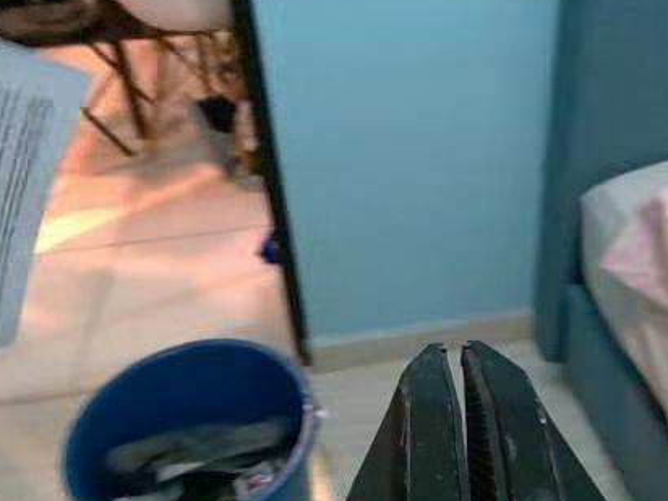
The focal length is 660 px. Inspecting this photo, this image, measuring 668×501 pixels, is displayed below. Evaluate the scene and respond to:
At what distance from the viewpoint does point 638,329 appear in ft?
2.479

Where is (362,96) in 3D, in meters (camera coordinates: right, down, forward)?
(0.042, -0.214, 0.931)

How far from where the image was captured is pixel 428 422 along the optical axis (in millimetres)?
82

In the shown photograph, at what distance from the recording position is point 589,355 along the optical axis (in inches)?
38.72

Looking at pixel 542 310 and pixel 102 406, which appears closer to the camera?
pixel 102 406

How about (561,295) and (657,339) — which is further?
(561,295)

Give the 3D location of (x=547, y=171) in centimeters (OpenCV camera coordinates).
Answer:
(33.2, -12.4, 100.6)

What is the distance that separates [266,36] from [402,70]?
0.615ft

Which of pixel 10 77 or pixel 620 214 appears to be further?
pixel 620 214

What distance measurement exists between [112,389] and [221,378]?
5.55 inches

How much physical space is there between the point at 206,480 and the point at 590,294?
0.615 metres

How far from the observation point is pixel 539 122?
979 mm

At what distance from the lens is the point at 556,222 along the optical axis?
3.274 ft

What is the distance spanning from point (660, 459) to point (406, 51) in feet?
2.068

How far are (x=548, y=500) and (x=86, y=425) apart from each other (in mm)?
837

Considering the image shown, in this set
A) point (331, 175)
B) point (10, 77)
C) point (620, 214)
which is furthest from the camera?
point (331, 175)

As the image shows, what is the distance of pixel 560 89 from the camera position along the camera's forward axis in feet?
2.971

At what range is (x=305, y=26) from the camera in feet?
2.856

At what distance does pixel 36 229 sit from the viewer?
251mm

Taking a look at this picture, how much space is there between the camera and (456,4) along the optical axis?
0.867 meters

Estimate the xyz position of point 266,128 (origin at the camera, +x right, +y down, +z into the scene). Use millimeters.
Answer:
(-93, -172, 957)

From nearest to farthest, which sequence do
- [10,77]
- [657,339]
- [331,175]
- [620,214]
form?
[10,77] → [657,339] → [620,214] → [331,175]

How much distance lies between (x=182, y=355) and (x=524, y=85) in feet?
2.014
